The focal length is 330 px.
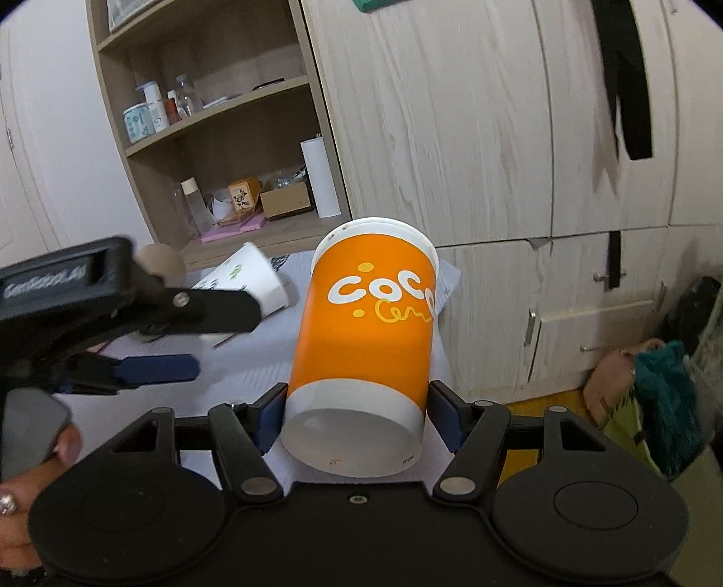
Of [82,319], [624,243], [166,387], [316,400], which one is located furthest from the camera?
[624,243]

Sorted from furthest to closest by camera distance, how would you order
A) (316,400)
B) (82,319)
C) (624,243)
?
(624,243), (316,400), (82,319)

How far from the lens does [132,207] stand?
0.885 metres

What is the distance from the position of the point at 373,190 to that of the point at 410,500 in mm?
548

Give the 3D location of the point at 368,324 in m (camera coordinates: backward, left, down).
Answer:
(-0.128, -0.004, 0.005)

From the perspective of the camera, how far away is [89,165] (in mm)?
770

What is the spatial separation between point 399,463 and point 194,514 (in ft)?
0.302

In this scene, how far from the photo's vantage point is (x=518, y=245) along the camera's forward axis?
0.579m

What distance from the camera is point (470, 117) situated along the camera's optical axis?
0.456 m

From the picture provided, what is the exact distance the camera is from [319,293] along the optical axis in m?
0.150

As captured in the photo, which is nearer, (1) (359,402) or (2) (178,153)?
(1) (359,402)

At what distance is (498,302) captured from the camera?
0.656m

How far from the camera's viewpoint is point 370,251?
0.155 m

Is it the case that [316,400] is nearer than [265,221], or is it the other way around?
[316,400]

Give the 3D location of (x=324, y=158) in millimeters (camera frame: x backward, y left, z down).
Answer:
(-623, 64, -305)

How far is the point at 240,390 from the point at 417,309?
16.1 centimetres

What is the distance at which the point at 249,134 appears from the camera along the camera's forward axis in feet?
2.577

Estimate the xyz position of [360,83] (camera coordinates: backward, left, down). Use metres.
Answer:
(-0.440, -0.006, -0.354)

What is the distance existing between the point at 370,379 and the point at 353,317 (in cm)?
2.7

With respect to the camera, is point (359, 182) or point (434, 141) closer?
point (434, 141)

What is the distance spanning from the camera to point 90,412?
24.2 centimetres

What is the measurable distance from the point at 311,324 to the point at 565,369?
2.785 ft

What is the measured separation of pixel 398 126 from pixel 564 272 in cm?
43.3
